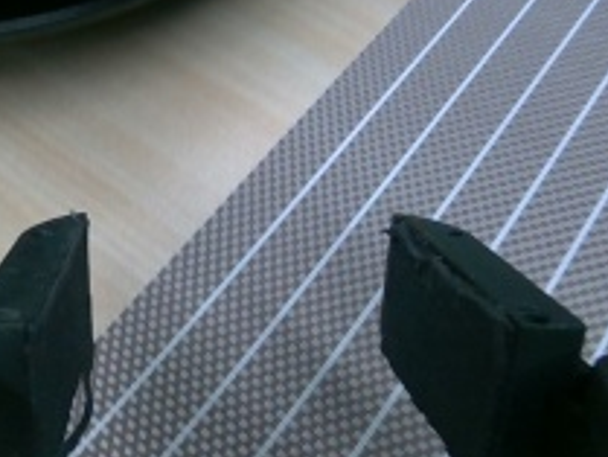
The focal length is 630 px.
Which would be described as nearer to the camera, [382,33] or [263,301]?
[263,301]

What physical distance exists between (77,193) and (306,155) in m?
0.05

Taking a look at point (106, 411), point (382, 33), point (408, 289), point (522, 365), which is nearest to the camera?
point (522, 365)

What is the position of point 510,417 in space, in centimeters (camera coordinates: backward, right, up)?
(-7.4, 2.2, -2.0)

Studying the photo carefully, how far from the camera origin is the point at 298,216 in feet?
0.46

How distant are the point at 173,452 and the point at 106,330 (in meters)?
0.03

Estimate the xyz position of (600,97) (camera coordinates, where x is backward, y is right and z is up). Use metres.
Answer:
(-0.163, 0.068, 0.031)

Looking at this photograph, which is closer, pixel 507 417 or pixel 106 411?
pixel 507 417

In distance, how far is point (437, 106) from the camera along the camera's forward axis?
0.16 meters

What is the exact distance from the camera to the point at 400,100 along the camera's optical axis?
0.515 ft

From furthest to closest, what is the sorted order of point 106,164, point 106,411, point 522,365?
1. point 106,164
2. point 106,411
3. point 522,365

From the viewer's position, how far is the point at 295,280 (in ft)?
0.43

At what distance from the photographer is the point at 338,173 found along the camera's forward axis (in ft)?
0.48

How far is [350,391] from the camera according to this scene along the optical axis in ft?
0.40

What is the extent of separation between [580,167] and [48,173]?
119 millimetres

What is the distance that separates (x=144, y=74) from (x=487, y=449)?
116 mm

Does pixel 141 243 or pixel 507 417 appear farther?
pixel 141 243

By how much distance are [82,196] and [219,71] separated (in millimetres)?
48

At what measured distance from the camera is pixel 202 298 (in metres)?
0.13

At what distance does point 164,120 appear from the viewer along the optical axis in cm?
14.7

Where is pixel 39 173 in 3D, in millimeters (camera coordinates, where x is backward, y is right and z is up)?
(-136, -60, 13)

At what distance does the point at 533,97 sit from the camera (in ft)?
0.53

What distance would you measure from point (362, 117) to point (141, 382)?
0.08 meters
